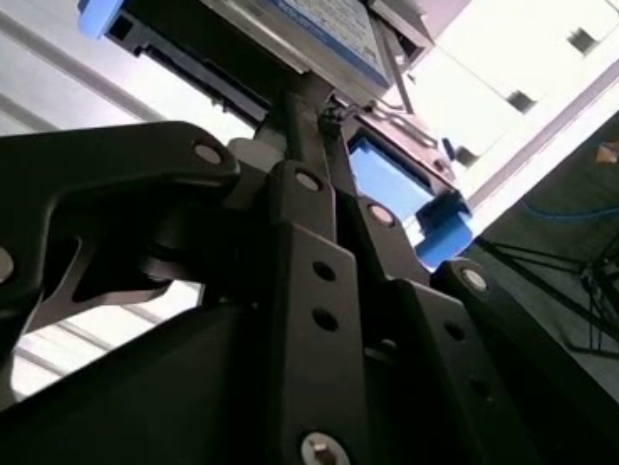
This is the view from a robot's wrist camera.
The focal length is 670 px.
What's the distance to the point at (584,222) from the camera position?
[1] 135 cm
[2] 73 cm
1
Depth to the point at (215,308), please.
[1] 5 cm
[2] 9 cm
2
How long would a straight line from the point at (291,172) to the point at (584,222) be?
[1] 234 cm
[2] 135 cm
2
Tell me which of the point at (497,173) and the point at (291,172) sits nearer to the lens.
[1] the point at (291,172)
[2] the point at (497,173)
1
